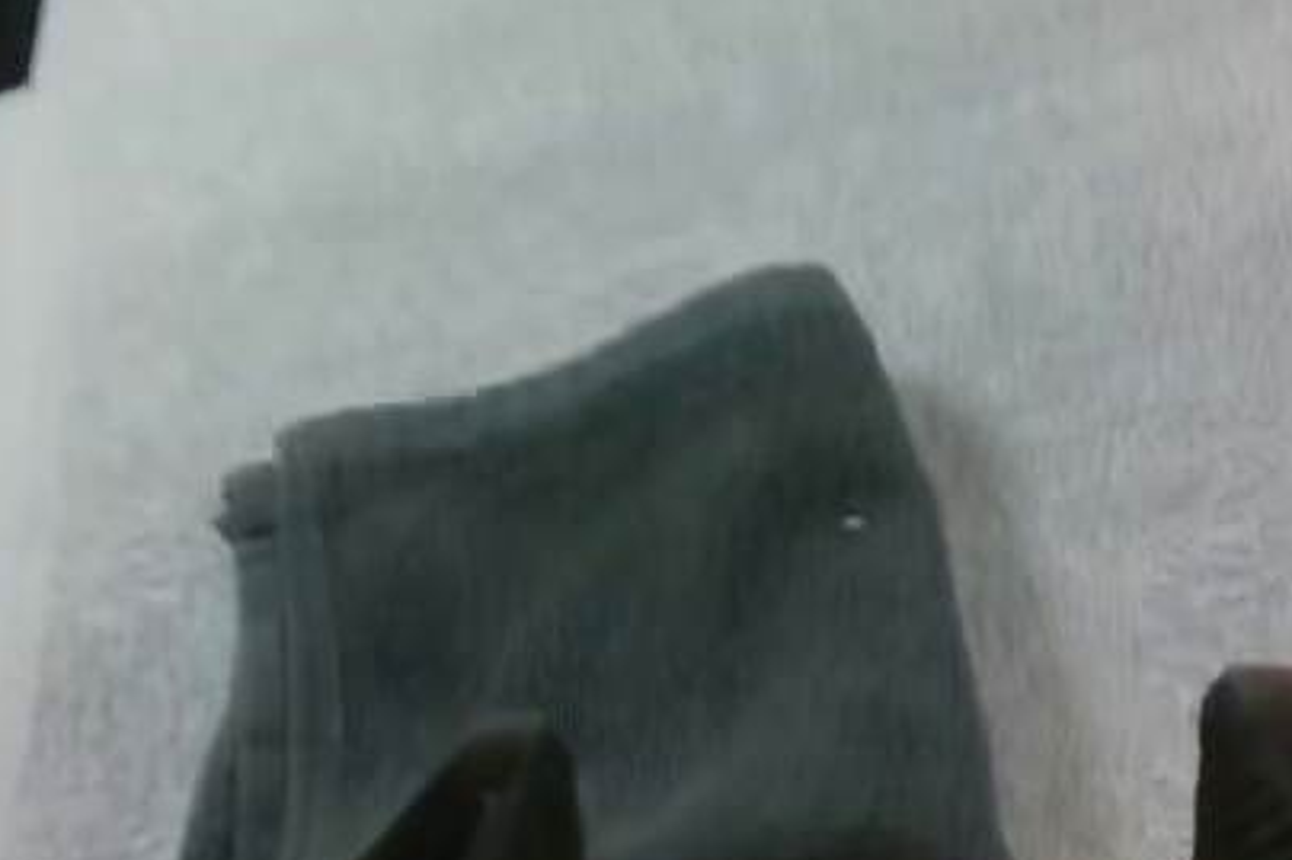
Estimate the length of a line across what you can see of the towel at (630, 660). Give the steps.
True span ~ 16.0 cm
Opposite edges: (211, 756), (947, 589)
Span in the image = sqrt((947 - 211)**2 + (756 - 589)**2) = 755 px
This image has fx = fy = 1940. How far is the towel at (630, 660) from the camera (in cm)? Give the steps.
Depth = focal length * true span / span in the image = 1940 * 16.0 / 755 = 41.1 cm
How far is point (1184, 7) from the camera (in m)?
0.489
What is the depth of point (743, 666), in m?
0.367
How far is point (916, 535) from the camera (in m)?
0.387
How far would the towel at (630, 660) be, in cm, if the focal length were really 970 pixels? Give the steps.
Depth = focal length * true span / span in the image = 970 * 16.0 / 755 = 20.6 cm
